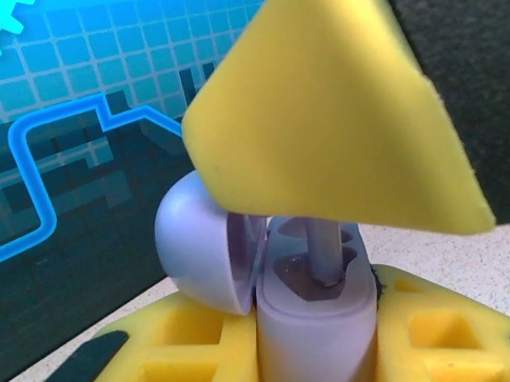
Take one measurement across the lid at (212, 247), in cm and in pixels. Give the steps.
Physical size ≈ 1.8 cm
Endpoints: (158, 210), (251, 274)
Apparent size = sqrt((251 - 158)^2 + (274 - 210)^2) = 113 px
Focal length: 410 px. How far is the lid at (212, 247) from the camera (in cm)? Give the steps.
Depth = focal length * physical size / apparent size = 410 * 1.8 / 113 = 6.5 cm
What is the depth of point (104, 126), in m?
0.541
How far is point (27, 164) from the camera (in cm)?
48.0
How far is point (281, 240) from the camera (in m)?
0.078
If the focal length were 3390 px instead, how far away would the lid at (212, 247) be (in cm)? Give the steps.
Depth = focal length * physical size / apparent size = 3390 * 1.8 / 113 = 54.0 cm
